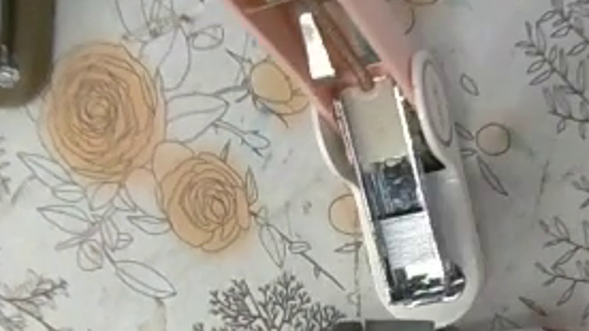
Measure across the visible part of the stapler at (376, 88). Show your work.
True size ≈ 3.1 cm
Edges: (315, 122), (433, 58)
Size in the image = √((433 − 315)² + (122 − 58)²) = 134 px
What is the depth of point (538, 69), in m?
0.201
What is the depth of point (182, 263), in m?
0.235
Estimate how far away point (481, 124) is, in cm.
20.7
